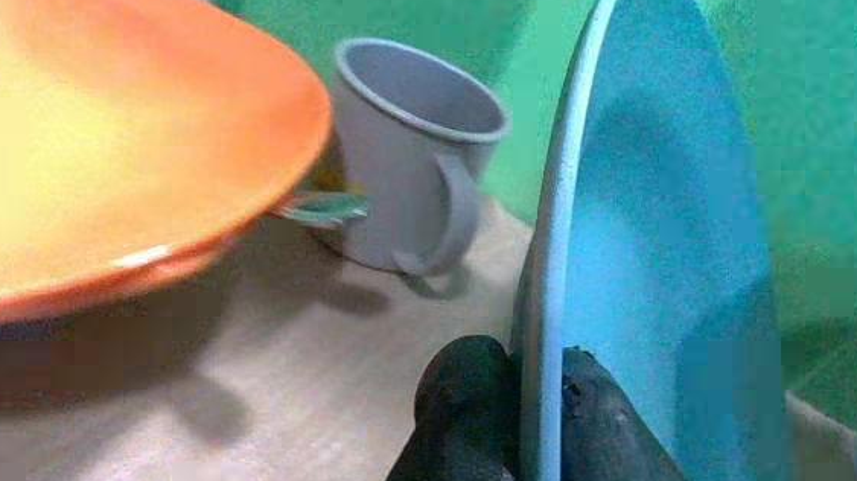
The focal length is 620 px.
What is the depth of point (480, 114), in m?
0.30
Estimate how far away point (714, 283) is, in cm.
21.2
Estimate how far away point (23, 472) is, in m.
0.17
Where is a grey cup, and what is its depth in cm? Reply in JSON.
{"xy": [411, 157], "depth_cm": 24.8}
